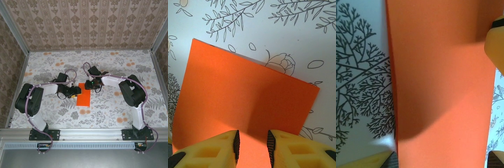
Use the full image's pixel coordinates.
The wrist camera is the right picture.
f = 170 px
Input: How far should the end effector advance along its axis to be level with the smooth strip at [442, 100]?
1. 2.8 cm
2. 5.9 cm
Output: 1. 2.8 cm
